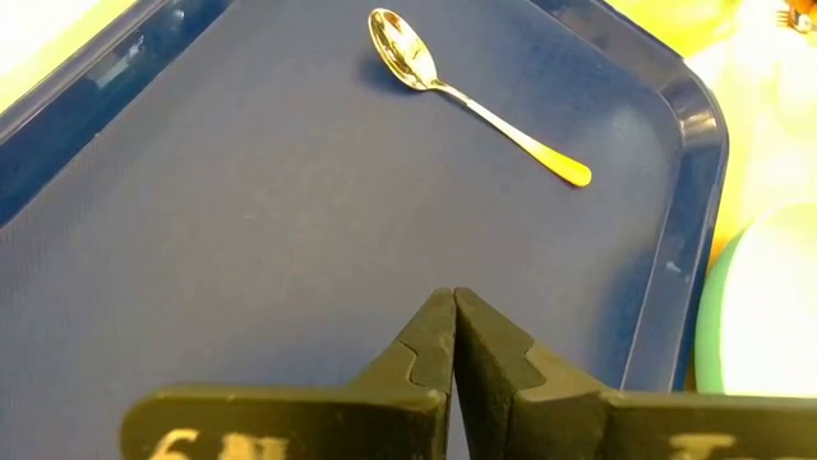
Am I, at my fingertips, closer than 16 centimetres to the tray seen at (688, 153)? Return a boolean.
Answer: false
